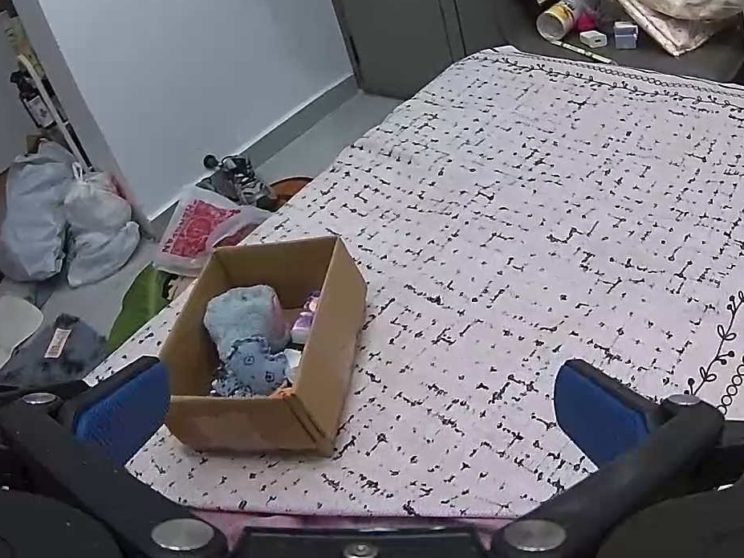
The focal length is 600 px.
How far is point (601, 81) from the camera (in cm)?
85.3
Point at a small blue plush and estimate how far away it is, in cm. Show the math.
Pixel: (242, 320)
Edges: (215, 346), (286, 338)
Size in pixels = √((286 − 215)² + (346 − 338)²) = 71 px
Actual size ≈ 7.0 cm
Depth = focal length × actual size / size in pixels = 600 × 7.0 / 71 = 59.2 cm
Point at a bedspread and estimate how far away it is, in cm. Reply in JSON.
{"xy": [536, 215], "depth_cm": 66.1}
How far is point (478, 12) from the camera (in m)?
1.606
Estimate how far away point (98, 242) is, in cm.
160.6
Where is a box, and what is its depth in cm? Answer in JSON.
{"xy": [300, 418], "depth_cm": 46.0}
